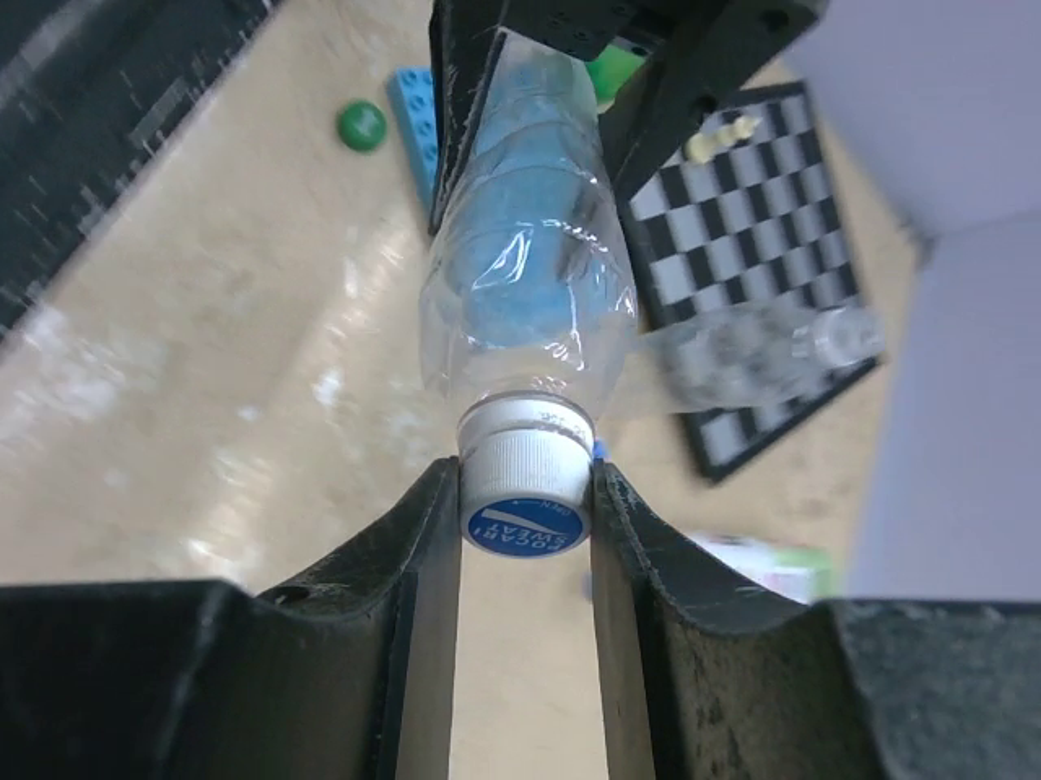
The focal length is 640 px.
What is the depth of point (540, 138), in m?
0.18
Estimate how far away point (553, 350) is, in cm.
14.9
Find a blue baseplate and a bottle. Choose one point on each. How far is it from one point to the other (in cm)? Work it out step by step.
Blue baseplate: at (410, 85), depth ≈ 40.2 cm
Bottle: at (529, 291), depth ≈ 15.1 cm
Difference in the image plane ≈ 19.0 cm
Depth difference = 40.2 - 15.1 = 25.1 cm
Total distance = √(difference in the image plane² + depth difference²) = √(19.0² + 25.1²) = 31.5 cm
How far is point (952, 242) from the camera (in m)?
0.82
